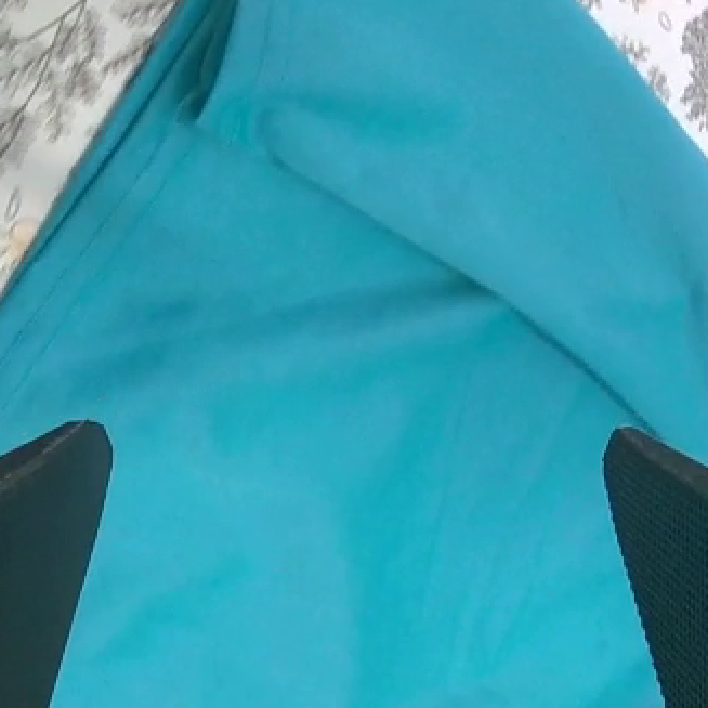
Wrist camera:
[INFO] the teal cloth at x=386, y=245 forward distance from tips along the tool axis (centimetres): 12.7
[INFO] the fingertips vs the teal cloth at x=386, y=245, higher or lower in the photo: lower
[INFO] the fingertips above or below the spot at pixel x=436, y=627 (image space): above
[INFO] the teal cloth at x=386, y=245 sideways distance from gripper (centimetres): right: 1.0
